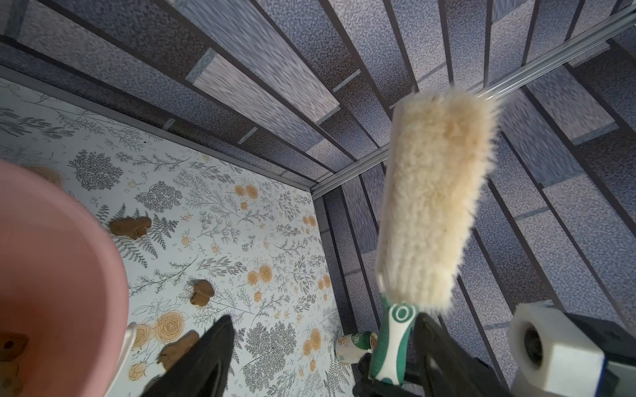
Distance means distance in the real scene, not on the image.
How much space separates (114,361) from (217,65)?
0.41m

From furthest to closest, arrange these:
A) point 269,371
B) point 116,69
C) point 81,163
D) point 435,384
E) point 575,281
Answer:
point 575,281 → point 269,371 → point 116,69 → point 81,163 → point 435,384

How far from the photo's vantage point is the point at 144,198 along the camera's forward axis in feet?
1.24

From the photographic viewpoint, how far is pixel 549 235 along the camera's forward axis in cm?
53.4

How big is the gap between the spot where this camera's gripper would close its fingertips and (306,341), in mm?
545

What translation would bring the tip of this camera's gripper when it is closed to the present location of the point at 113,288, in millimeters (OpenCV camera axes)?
(-156, 13, 72)

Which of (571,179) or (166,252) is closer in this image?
(166,252)

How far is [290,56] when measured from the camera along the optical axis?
16.58 inches

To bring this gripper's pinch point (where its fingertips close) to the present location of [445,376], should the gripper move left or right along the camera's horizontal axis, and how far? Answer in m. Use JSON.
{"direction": "right", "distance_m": 0.039}

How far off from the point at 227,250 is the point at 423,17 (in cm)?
58.3

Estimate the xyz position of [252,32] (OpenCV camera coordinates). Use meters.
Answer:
(-0.114, -0.254, 0.366)

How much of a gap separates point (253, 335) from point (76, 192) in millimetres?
362

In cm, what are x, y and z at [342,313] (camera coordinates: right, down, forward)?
(7.2, 38.1, 78.5)

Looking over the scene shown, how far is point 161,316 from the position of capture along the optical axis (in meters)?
0.34

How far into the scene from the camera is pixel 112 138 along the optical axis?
370mm

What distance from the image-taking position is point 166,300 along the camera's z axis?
348 mm

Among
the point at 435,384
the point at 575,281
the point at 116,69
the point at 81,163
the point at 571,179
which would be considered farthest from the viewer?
the point at 571,179

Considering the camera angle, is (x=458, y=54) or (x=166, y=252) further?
(x=458, y=54)

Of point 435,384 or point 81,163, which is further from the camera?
point 81,163

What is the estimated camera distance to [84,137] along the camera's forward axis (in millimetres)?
339

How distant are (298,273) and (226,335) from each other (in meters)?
0.56

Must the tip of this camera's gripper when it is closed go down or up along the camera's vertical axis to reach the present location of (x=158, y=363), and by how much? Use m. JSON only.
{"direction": "down", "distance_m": 0.167}

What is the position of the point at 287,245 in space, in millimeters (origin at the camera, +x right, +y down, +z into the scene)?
(-97, 130, 637)

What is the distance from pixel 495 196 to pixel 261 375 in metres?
0.69

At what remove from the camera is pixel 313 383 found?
1.721ft

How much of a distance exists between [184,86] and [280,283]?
17.63 inches

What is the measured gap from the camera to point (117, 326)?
6.40 inches
